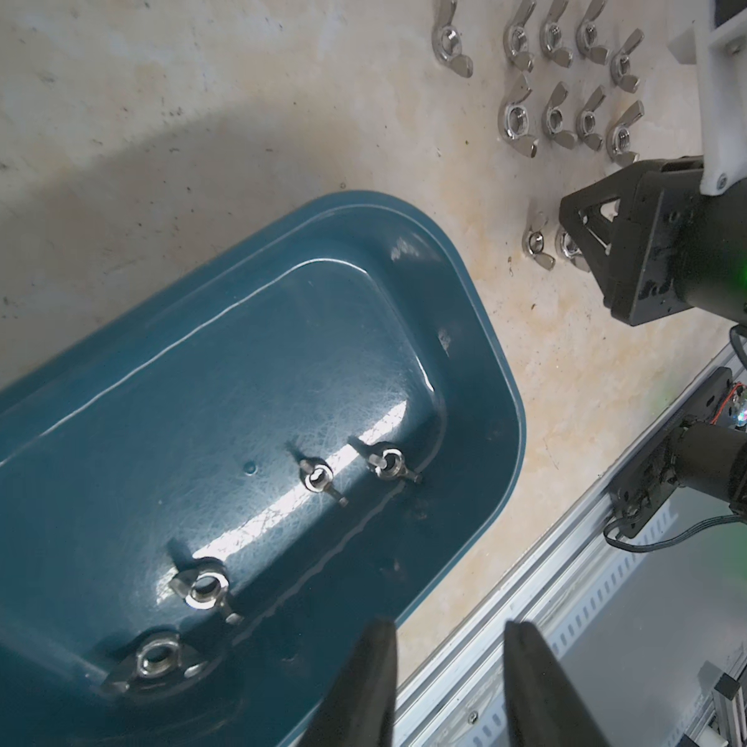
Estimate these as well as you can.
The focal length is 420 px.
<question>which way to nudge the arm for the glossy storage box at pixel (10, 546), left or right
[1] right
[2] left</question>
<answer>2</answer>
<question>Is the glossy storage box still farther away than 38 millimeters along the line the tool tip is pointing?
[1] No
[2] Yes</question>
<answer>2</answer>
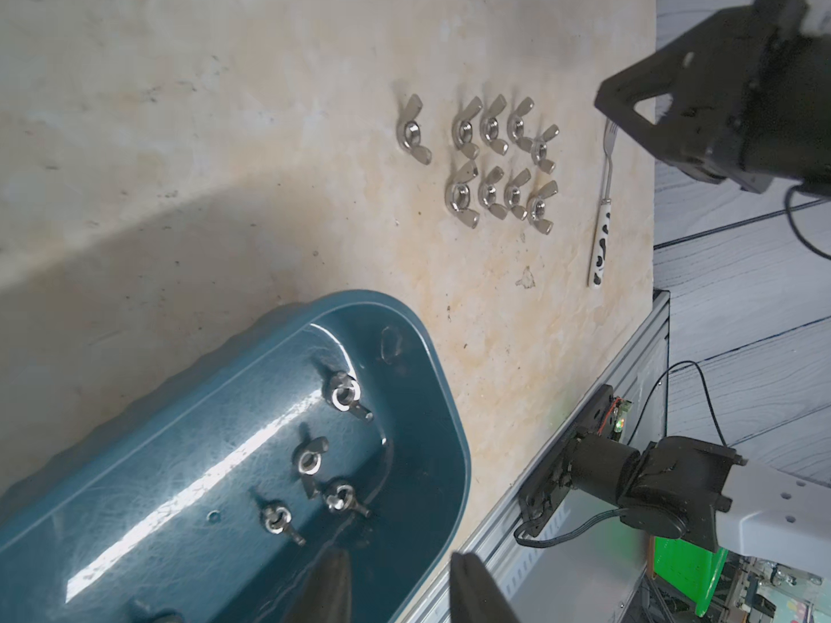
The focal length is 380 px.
<question>which way to nudge the arm for the fork, left or right
[1] right
[2] left</question>
<answer>1</answer>
<question>Is the fork still farther away than 510 millimeters along the line the tool tip is pointing?
[1] No
[2] Yes</question>
<answer>1</answer>
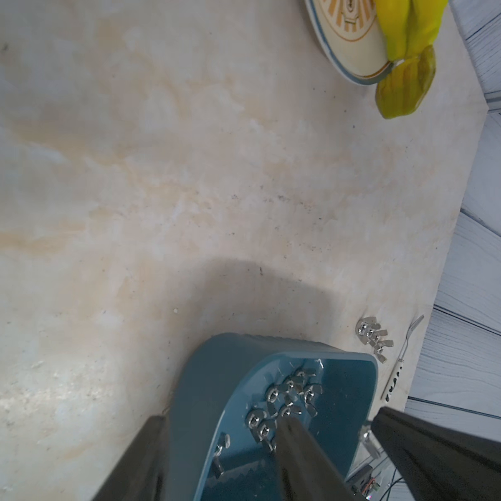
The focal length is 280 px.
<question>which way to nudge the arm for the round plate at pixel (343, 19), left or right
[1] right
[2] left</question>
<answer>1</answer>
<question>Is the round plate still farther away than 500 millimeters along the line the tool tip is pointing?
[1] Yes
[2] No</question>
<answer>2</answer>
